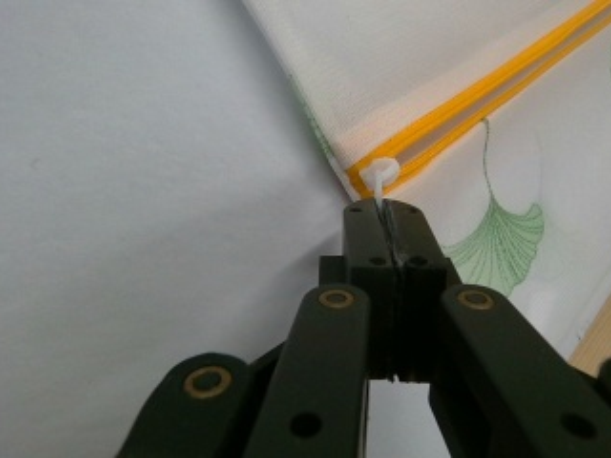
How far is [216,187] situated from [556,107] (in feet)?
0.52

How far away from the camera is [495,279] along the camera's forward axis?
0.513 feet

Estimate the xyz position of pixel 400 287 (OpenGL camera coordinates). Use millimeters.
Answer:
(19, -12, -82)

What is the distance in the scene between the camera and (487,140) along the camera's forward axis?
0.16 m

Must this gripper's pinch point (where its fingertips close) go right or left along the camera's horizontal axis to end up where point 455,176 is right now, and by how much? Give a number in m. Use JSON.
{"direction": "right", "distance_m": 0.039}

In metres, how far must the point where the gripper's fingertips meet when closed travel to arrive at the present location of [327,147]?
0.03

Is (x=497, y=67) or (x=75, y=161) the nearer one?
(x=75, y=161)

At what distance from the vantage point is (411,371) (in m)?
0.09

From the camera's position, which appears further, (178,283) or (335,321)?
(178,283)

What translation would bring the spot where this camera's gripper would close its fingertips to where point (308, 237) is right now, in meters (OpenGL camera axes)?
(-0.018, -0.001, -0.019)

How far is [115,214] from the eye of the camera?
0.11 metres

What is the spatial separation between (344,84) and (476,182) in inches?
2.56

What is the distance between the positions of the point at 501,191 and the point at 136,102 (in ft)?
0.44

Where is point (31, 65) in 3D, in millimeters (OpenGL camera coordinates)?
(-65, 39, -104)

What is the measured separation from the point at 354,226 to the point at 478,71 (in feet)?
0.36

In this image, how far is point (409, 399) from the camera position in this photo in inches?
5.29

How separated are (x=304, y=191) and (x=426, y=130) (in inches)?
2.18

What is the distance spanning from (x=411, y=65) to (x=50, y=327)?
139 millimetres

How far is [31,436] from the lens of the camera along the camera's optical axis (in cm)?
9.9

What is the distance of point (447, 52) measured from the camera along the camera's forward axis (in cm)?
15.8

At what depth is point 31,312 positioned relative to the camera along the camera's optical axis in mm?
99

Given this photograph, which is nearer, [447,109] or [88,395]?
[88,395]

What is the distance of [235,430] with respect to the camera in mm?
55

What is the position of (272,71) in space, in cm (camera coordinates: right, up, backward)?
(-1.0, 4.9, -13.0)

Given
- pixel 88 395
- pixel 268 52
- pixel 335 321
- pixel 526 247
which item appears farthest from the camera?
pixel 526 247

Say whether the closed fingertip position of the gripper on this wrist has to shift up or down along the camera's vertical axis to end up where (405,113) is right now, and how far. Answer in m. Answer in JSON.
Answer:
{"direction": "up", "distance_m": 0.044}

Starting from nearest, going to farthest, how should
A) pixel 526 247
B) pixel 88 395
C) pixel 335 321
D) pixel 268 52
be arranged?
1. pixel 335 321
2. pixel 88 395
3. pixel 268 52
4. pixel 526 247
